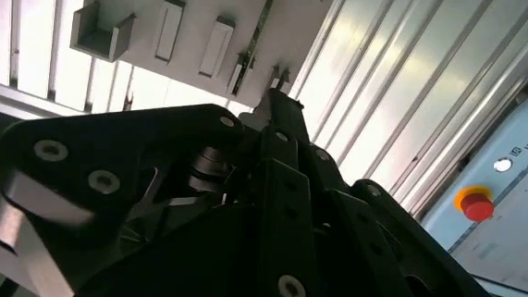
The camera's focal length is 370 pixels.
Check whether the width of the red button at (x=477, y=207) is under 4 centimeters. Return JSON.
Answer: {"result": true}
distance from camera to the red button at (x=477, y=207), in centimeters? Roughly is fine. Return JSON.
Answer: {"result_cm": 37}
